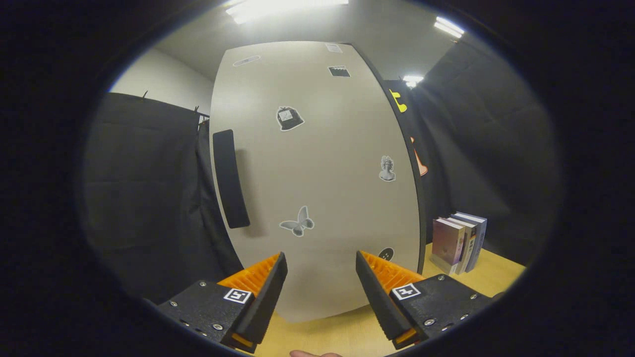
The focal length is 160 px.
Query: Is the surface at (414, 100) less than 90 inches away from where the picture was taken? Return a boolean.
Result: true
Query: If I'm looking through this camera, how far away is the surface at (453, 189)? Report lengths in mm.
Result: about 784 millimetres
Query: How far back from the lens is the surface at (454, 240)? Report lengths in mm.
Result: about 354 millimetres
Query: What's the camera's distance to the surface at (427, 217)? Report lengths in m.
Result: about 0.861 metres
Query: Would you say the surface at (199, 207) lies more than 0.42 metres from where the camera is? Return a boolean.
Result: true
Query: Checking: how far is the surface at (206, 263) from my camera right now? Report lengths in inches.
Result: about 26.8 inches
